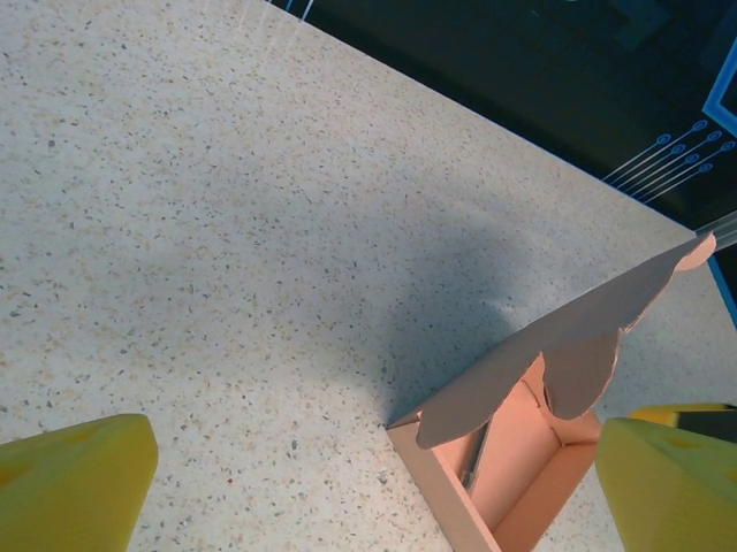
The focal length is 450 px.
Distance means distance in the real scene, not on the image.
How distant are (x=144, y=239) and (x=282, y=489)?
17.0 centimetres

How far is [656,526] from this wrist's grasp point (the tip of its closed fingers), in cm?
5.1

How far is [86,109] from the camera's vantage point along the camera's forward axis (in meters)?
0.29

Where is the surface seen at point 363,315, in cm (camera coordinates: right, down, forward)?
(-0.4, 3.0, 33.4)

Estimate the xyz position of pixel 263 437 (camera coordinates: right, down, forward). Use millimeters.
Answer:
(-61, 95, 260)

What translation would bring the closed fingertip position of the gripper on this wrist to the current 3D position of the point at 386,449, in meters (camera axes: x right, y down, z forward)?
(0.011, 0.081, 0.204)

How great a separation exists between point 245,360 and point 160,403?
5.3cm

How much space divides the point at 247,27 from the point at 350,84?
10.8 centimetres

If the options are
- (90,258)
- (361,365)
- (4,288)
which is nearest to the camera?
(4,288)

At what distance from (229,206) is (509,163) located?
0.36 metres

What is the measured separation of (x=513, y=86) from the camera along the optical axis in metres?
0.55

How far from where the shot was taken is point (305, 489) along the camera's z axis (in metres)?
0.26

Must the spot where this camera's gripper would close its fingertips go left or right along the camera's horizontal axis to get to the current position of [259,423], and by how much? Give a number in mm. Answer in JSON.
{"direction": "left", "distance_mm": 65}

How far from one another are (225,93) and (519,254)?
1.058 feet

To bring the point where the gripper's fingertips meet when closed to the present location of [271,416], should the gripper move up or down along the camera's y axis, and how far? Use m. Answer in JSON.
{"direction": "down", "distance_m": 0.051}

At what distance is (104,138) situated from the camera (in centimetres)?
28.8

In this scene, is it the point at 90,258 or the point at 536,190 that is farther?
the point at 536,190

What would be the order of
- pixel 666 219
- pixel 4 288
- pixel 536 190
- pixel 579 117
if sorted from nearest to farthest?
pixel 4 288, pixel 536 190, pixel 579 117, pixel 666 219

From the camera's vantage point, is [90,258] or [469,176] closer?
[90,258]

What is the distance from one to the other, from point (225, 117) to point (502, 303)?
291 millimetres

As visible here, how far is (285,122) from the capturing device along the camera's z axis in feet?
1.24

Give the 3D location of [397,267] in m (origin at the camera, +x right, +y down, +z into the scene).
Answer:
(0.024, -0.007, 0.373)

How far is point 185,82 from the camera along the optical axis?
13.44 inches

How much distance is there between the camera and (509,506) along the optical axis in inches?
12.87

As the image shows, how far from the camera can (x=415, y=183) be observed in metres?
0.43

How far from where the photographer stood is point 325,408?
28.8 centimetres

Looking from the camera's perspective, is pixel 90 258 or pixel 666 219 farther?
pixel 666 219
